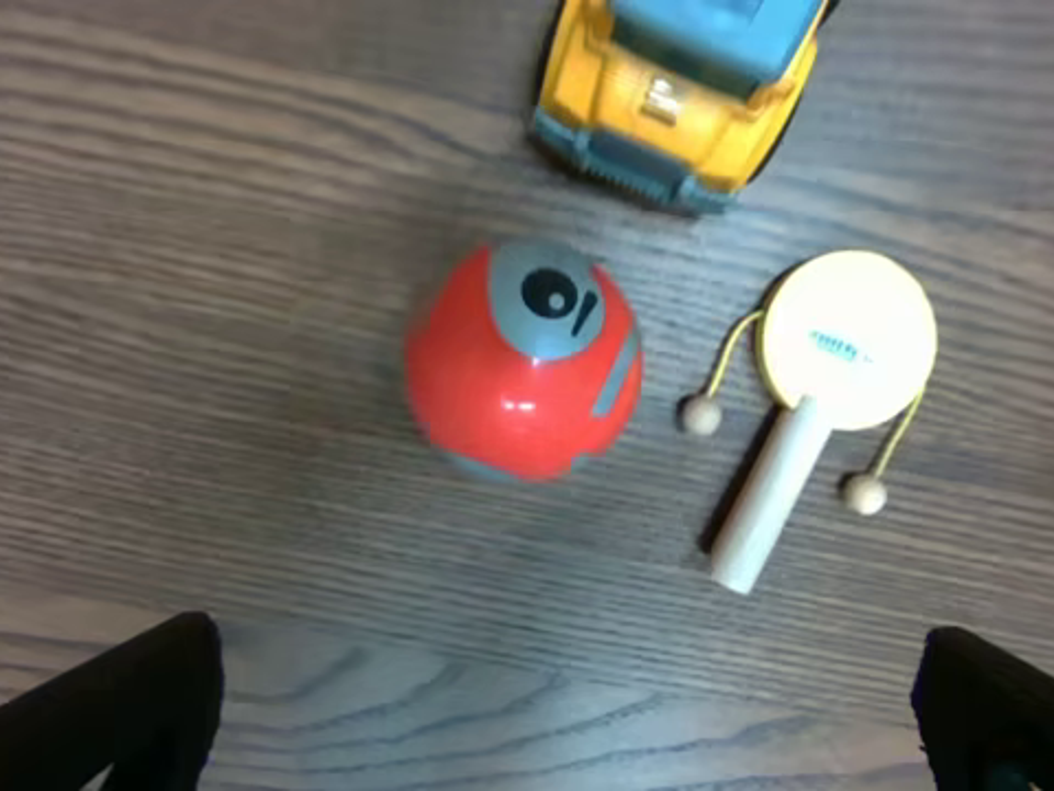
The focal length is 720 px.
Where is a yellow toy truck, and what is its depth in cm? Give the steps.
Pixel: (675, 75)
Edge pixels: (536, 106), (795, 106)
Size in pixels = 795 - 536 = 259 px
Physical size ≈ 6.0 cm
Distance from the camera = focal length × physical size / size in pixels = 720 × 6.0 / 259 = 16.7 cm
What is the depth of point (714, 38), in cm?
13.7
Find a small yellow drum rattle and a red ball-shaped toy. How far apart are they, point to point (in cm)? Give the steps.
Small yellow drum rattle: pixel (846, 321), depth ≈ 19.9 cm
Red ball-shaped toy: pixel (523, 354), depth ≈ 14.8 cm
Offset across the image ≈ 8.7 cm
Depth offset = 19.9 - 14.8 = 5.1 cm
Total distance = √(offset across the image² + depth offset²) = √(8.7² + 5.1²) = 10.1 cm
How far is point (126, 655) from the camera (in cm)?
7.8
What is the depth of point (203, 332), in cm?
20.1
